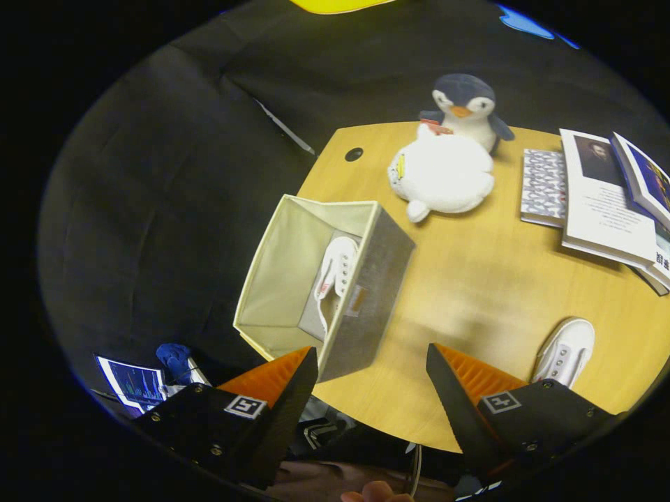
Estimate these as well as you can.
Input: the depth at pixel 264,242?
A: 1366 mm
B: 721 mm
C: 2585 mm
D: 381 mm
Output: D
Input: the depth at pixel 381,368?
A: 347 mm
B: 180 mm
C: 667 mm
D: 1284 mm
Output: A
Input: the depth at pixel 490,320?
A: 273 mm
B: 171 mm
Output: A
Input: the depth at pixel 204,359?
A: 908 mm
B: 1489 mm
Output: A
